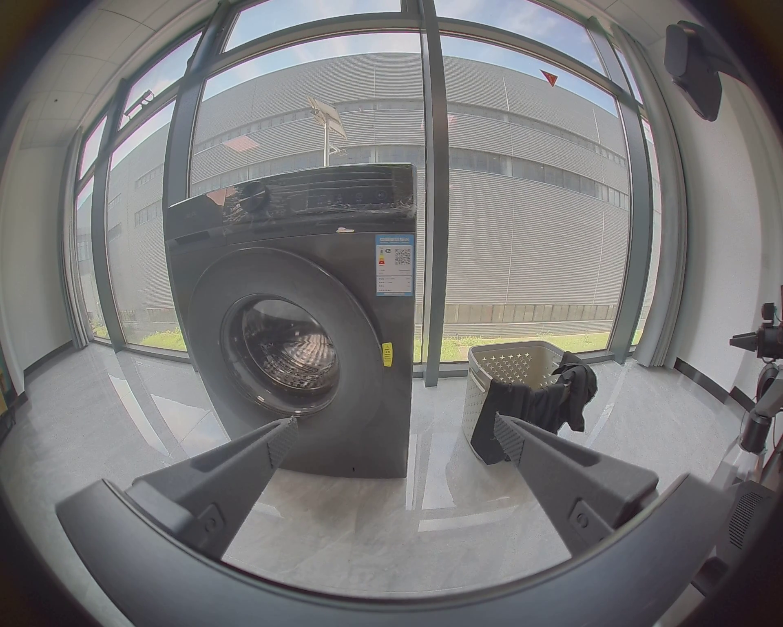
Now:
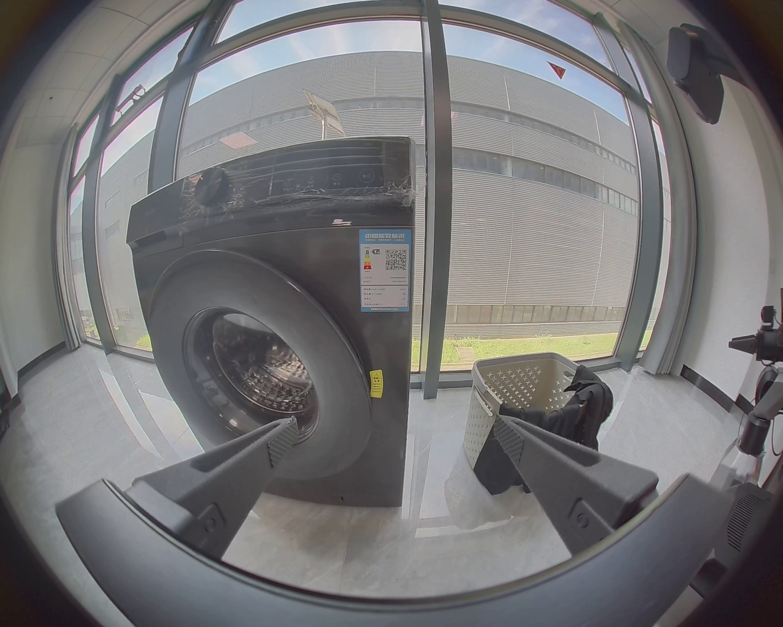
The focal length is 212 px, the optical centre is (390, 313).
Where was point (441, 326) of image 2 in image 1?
[441, 322]
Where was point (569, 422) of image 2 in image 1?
[554, 399]
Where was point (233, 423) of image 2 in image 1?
[260, 399]
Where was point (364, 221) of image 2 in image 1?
[379, 228]
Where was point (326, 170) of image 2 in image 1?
[350, 189]
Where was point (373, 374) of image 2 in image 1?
[385, 346]
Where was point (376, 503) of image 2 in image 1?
[384, 475]
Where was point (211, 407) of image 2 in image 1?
[239, 386]
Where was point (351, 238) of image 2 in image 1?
[369, 240]
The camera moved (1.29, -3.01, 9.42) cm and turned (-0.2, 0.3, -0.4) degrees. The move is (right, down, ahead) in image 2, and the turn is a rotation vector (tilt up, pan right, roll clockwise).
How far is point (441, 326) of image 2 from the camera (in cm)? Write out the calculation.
In image 1: (441, 322)
Lens distortion: small
Corrected for the turn = (441, 322) rotated by (0.2, -0.3, 0.4) degrees = (440, 322)
Disparity in y = 322 − 326 = -4 px, too small to triangulate
Depth ≈ 85.0 cm
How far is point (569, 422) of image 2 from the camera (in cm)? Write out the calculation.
In image 1: (554, 399)
Lens distortion: too large to triangulate
Depth ≈ 41.3 cm
